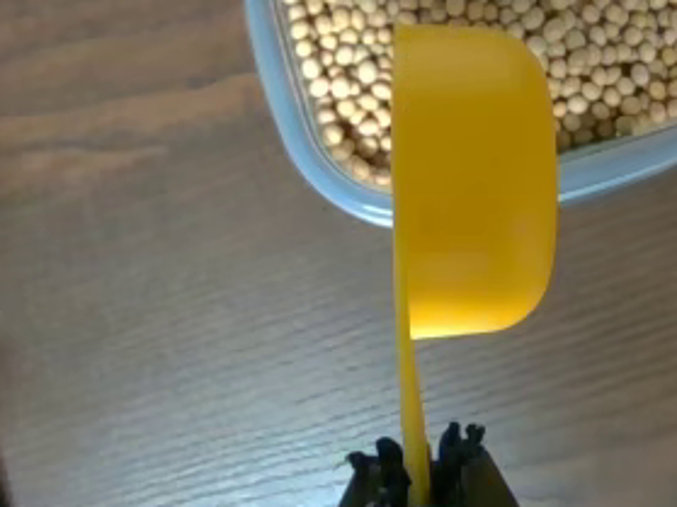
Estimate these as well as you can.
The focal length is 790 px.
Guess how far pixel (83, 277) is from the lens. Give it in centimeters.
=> 31.7
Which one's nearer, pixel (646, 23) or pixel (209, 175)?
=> pixel (646, 23)
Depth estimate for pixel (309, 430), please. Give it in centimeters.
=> 31.5
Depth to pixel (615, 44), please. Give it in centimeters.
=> 25.3
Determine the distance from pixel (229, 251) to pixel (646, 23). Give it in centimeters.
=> 17.4
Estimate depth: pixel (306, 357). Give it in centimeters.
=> 31.4
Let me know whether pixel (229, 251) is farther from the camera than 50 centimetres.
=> no
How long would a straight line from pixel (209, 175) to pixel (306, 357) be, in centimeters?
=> 8.1
